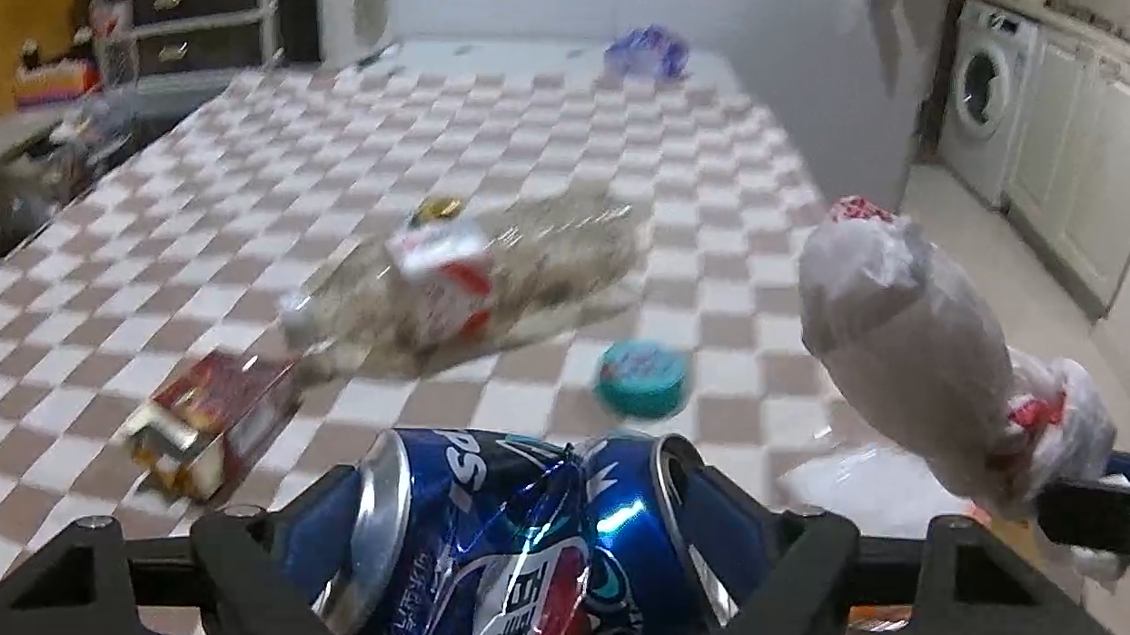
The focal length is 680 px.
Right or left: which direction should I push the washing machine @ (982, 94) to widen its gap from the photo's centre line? Right
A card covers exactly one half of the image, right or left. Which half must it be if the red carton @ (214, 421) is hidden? Left
